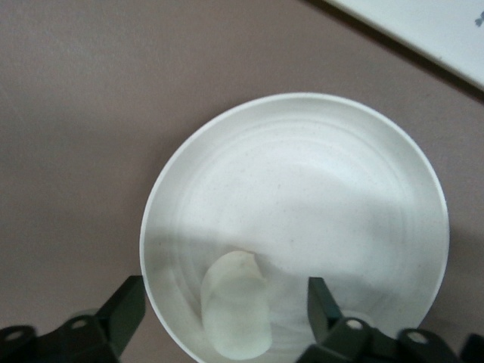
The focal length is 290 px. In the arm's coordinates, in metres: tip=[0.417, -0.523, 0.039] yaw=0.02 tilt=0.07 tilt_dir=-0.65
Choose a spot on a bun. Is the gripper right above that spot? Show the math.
Bun: pixel (235, 314)
Spot straight below the gripper: (226, 278)
Gap right in the picture ~ 0.006 m
Gap up in the picture ~ -0.018 m
Picture right, in the arm's axes = (cos(yaw), sin(yaw)) = (cos(0.02), sin(0.02)) = (1.000, 0.020)
Picture up, in the arm's axes = (-sin(yaw), cos(yaw)) = (-0.020, 1.000)
Move = gap right * picture right + gap up * picture up = 0.006 * (1.000, 0.020) + (-0.018) * (-0.020, 1.000) = (0.006, -0.018) m
New position = tip + move = (0.417, -0.523) + (0.006, -0.018) = (0.423, -0.541) m
Distance to move = sqrt(0.006**2 + (-0.018)**2) = 0.019 m
Lined up (within 0.02 m)? 0.019 < 0.02, so yes
